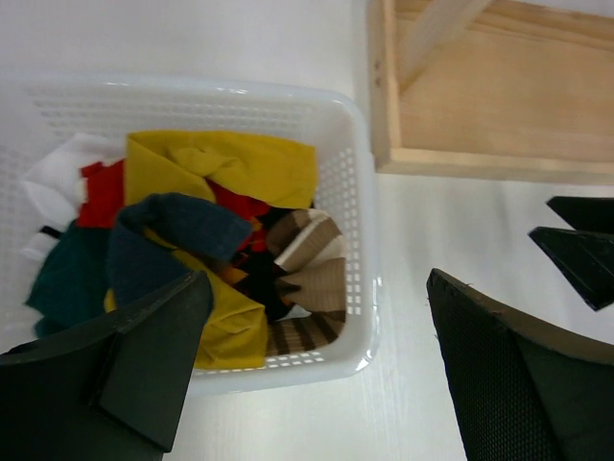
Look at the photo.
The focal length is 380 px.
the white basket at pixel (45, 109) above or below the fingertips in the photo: above
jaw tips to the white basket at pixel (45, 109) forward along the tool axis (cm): 21
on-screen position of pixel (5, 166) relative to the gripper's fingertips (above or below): above
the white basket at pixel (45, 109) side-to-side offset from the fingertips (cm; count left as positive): +24
